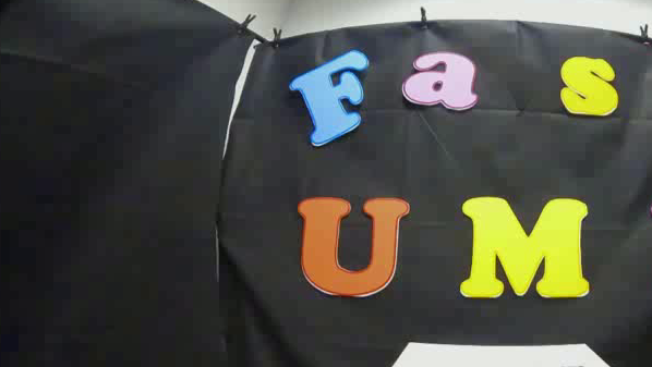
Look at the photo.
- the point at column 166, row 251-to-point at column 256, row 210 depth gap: 0.148m.
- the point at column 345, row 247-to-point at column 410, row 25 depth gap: 0.152m.
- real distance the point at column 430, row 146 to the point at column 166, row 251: 0.797m.
